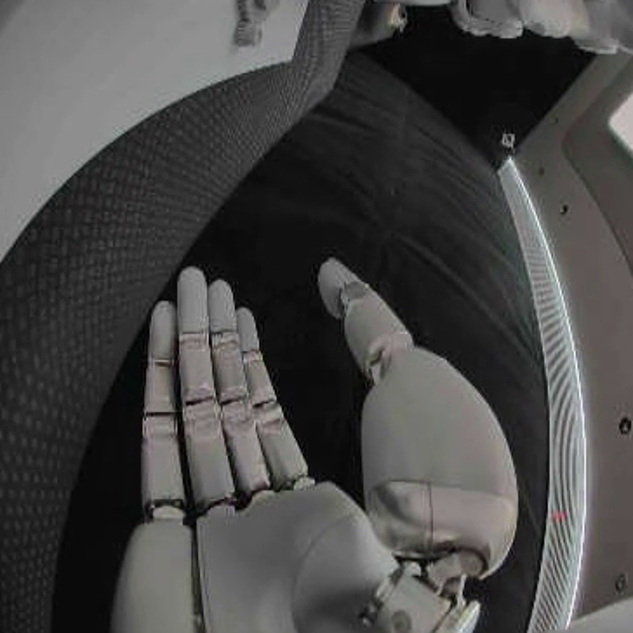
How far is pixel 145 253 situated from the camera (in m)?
0.192

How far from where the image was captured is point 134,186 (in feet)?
0.478

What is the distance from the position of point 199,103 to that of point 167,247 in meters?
0.126

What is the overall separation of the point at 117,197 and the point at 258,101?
0.233 metres

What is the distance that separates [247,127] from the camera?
28.9 cm

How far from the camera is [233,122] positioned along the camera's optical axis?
249mm

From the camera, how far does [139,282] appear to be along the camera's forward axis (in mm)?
199

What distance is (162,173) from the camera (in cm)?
17.3

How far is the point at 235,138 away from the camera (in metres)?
0.273

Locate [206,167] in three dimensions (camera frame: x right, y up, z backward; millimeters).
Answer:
(-127, 142, -240)

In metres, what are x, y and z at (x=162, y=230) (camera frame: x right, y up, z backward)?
(-0.157, 0.075, -0.208)

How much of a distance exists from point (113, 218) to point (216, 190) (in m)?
0.170

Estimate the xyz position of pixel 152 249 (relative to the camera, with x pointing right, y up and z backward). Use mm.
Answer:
(-165, 58, -202)

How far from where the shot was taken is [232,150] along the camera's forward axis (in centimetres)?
27.9

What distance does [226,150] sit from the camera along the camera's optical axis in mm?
266
